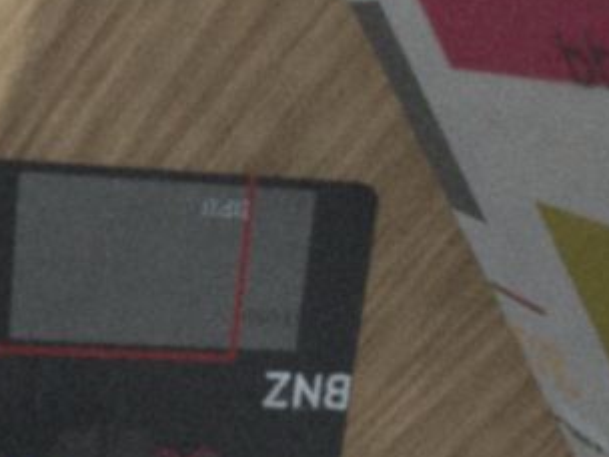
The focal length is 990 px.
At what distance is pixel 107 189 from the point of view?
14.9 cm

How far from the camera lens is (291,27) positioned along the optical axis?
0.154 metres

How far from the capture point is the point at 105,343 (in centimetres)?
15.5

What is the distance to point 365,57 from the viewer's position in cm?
15.8

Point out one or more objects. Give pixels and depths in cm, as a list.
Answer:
- card (89, 319): 15.3 cm

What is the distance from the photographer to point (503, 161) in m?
0.136

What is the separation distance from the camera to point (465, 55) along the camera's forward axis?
128 millimetres
